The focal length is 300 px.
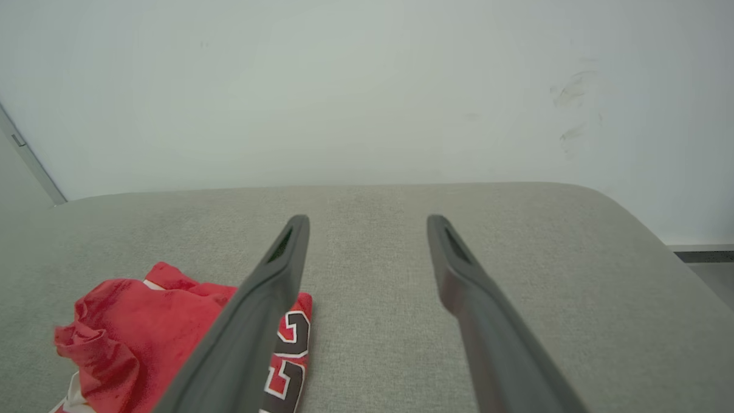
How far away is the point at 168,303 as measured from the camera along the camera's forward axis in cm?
26.5

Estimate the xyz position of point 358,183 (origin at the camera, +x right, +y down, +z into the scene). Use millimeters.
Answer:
(-21, -59, 741)

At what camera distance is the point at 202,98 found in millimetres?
671

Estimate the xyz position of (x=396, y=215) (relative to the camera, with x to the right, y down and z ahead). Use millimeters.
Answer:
(42, 12, 430)

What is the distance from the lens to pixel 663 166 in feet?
2.08

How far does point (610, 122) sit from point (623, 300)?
0.48 meters

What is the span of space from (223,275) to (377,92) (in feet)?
1.53

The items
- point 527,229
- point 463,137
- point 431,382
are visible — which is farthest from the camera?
point 463,137

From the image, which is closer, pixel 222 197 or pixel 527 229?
pixel 527 229

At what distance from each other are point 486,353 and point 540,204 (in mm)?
445

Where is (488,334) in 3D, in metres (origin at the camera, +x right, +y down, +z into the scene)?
(0.027, 0.029, 0.066)

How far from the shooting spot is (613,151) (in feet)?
2.07

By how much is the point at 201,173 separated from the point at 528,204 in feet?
2.51

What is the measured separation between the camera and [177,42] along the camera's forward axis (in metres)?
0.61

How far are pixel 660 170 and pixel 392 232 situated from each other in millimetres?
675

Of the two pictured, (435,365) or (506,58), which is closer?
(435,365)

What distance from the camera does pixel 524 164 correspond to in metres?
0.67

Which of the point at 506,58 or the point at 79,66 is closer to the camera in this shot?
the point at 506,58

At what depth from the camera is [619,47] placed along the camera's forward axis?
0.53m

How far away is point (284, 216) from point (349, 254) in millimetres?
144

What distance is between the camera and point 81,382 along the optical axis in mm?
205

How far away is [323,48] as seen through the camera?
59.1cm

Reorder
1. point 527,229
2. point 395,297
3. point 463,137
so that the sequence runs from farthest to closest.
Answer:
point 463,137 > point 527,229 > point 395,297
